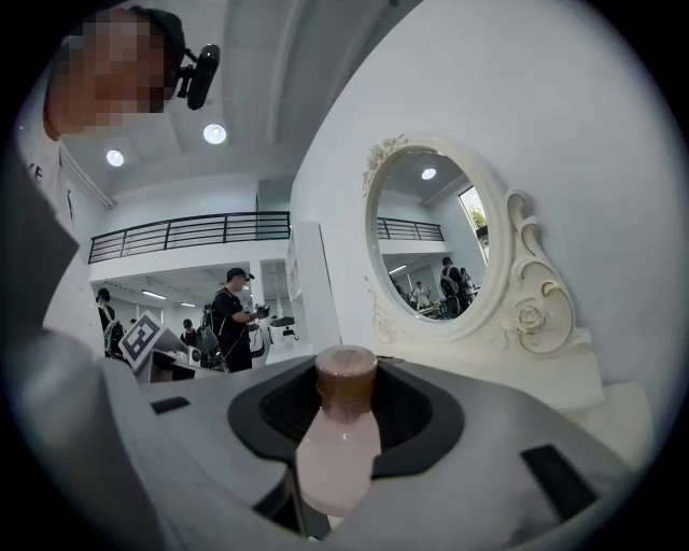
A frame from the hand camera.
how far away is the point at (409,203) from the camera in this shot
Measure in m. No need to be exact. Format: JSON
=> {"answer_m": 0.51}
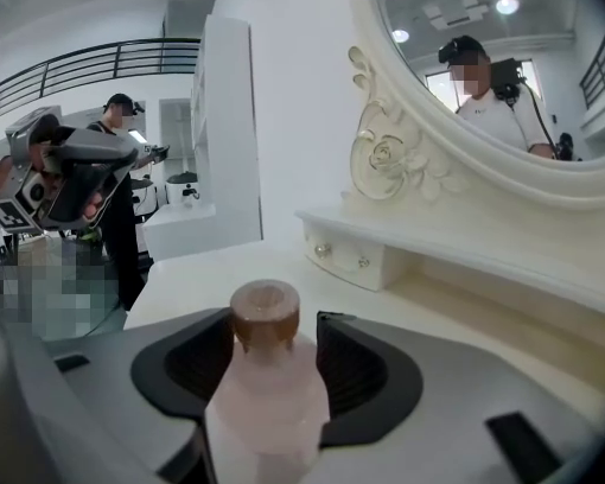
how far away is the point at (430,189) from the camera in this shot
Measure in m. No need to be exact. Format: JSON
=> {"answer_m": 0.25}
